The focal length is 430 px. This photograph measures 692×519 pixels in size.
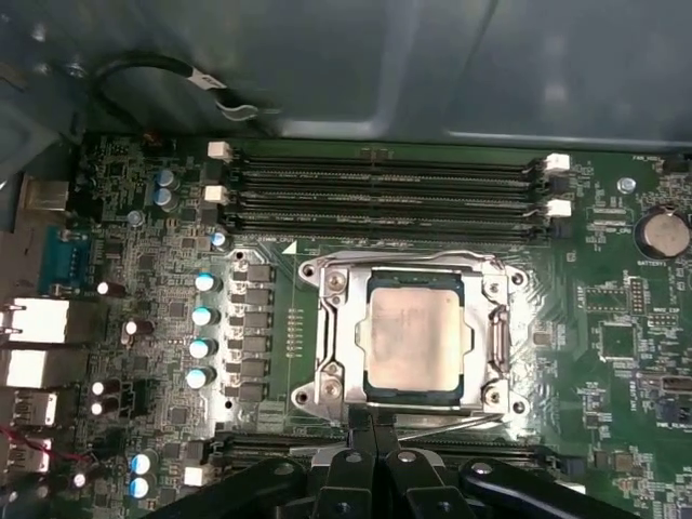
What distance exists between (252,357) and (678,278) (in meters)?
0.195

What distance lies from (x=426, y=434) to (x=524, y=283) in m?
0.079

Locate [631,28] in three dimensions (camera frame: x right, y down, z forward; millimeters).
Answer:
(84, -69, 124)

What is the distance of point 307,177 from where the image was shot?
198mm

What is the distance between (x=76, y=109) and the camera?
0.533ft

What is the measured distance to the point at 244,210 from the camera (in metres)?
0.195

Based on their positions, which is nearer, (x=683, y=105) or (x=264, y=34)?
(x=264, y=34)

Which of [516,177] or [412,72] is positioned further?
[516,177]

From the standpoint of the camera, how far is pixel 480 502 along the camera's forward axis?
106mm

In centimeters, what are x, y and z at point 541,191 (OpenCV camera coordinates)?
(8.7, -3.2, 18.8)

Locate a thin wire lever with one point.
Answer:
(399, 257)

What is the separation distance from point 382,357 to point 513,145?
0.378 feet

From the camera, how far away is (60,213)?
0.606 ft

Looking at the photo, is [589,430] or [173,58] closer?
[173,58]

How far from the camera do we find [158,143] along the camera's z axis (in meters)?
0.192

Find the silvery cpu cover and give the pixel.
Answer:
(344,323)

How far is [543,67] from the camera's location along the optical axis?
144mm

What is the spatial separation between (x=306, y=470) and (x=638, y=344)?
0.162 metres

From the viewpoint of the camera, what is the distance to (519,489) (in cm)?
10.0
